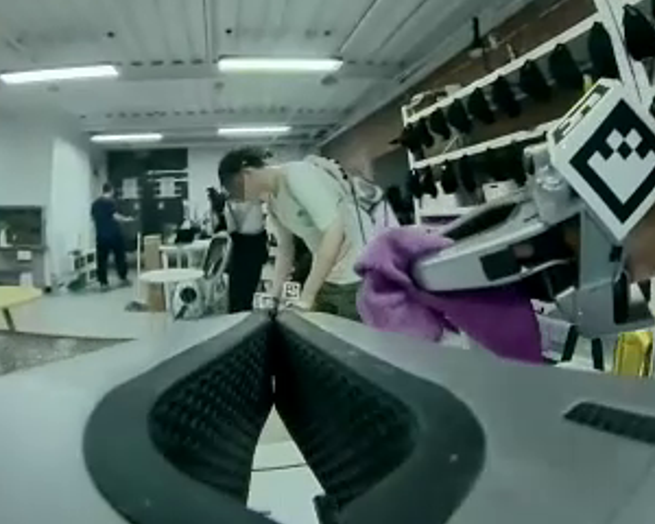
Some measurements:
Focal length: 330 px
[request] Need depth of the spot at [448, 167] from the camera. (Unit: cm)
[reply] Around 254.5 cm.
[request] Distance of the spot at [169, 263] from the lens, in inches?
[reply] Depth: 153.0 in.
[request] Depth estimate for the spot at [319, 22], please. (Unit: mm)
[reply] About 2691 mm.
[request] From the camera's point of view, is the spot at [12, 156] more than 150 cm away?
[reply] Yes.
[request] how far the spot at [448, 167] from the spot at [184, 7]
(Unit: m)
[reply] Straight line: 2.680 m.
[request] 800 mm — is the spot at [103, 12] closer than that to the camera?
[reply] No.
